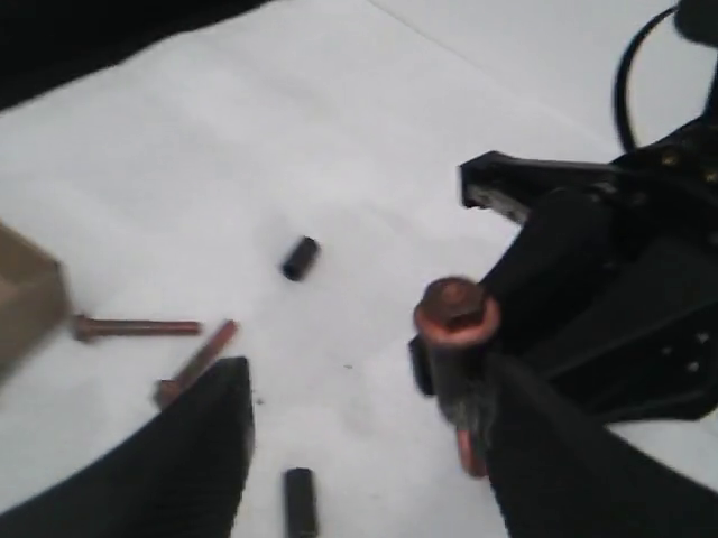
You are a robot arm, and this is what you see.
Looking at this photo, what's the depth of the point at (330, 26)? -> ~703 mm
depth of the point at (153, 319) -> ~357 mm
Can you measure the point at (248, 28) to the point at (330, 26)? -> ~119 mm
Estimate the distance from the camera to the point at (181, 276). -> ~385 mm
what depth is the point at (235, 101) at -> ~534 mm
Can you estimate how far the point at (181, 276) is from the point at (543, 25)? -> ~527 mm
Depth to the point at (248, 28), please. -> ~630 mm
